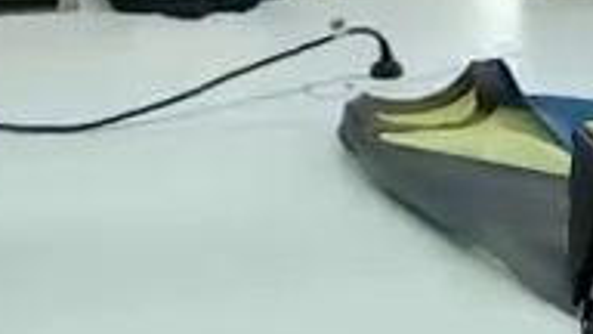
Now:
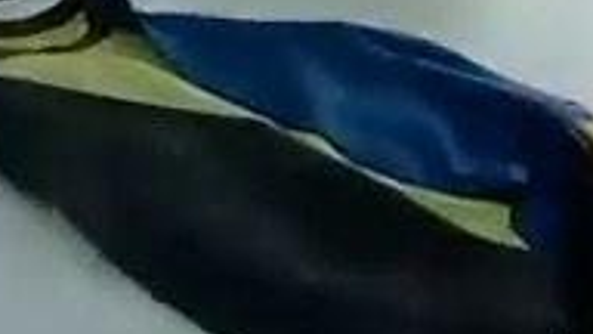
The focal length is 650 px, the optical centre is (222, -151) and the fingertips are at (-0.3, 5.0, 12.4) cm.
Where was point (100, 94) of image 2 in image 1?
[506, 163]
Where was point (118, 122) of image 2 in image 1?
[524, 186]
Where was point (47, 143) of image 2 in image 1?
[469, 204]
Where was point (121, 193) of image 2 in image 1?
[539, 243]
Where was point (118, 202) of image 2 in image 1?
[537, 247]
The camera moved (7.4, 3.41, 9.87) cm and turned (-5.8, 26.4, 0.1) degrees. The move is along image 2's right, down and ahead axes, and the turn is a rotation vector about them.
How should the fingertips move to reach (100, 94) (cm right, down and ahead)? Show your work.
In image 1: (506, 163)
Lens distortion: too large to triangulate
Depth ≈ 36.4 cm
Right of the camera ≈ -7.3 cm
Down from the camera ≈ 14.6 cm
Offset = (right, down, depth) - fingertips = (-7.3, 14.6, 36.4) - (-0.3, 5.0, 12.4) = (-7.0, 9.6, 24.0) cm
Between the fingers? no
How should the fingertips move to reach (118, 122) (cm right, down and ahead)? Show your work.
In image 1: (524, 186)
Lens distortion: too large to triangulate
Depth ≈ 32.6 cm
Right of the camera ≈ -5.6 cm
Down from the camera ≈ 14.7 cm
Offset = (right, down, depth) - fingertips = (-5.6, 14.7, 32.6) - (-0.3, 5.0, 12.4) = (-5.3, 9.7, 20.2) cm
Between the fingers? no
